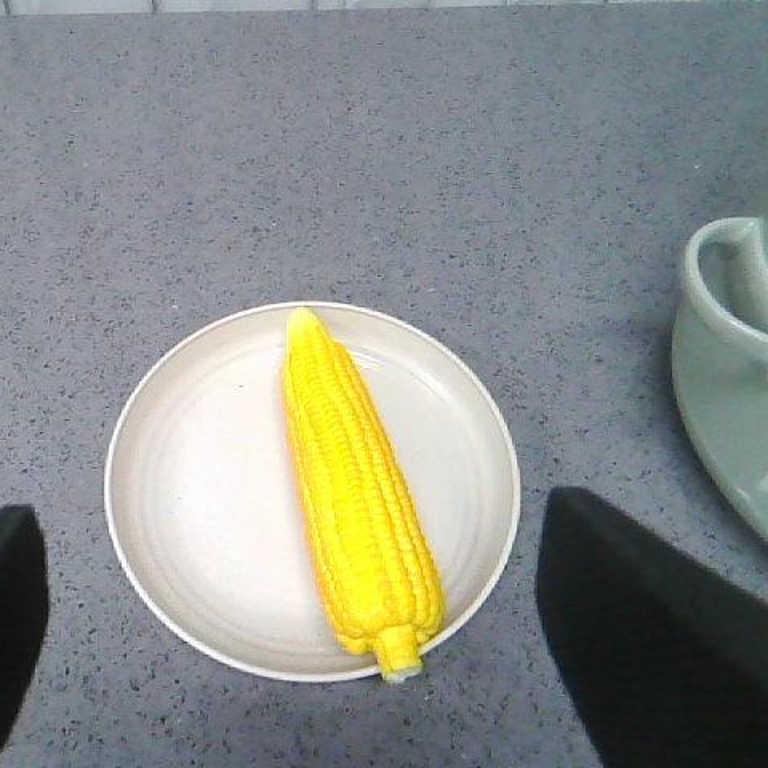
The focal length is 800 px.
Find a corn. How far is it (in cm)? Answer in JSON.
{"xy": [375, 567], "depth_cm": 31.9}
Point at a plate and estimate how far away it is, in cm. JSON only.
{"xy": [204, 516], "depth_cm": 38.2}
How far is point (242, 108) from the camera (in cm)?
57.6
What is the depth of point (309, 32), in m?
0.630
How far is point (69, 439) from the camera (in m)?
0.417
